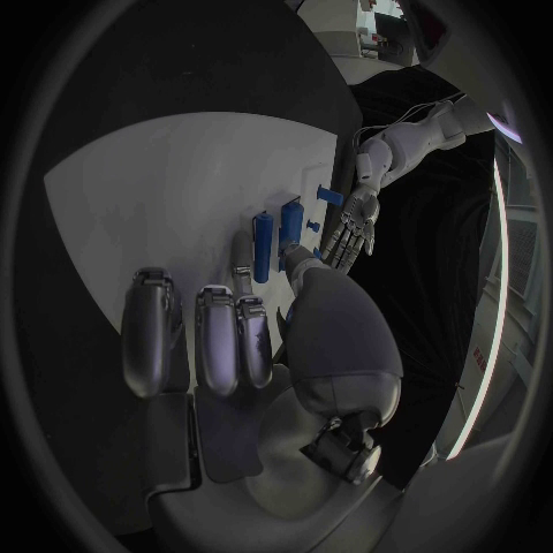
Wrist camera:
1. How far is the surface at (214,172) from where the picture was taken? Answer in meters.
~0.093 m
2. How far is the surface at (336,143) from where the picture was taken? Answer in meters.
~0.283 m
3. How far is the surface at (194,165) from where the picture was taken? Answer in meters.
~0.079 m
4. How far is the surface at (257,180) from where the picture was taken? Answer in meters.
~0.130 m
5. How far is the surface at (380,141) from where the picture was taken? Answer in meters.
~0.322 m
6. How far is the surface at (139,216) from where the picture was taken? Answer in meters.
~0.062 m
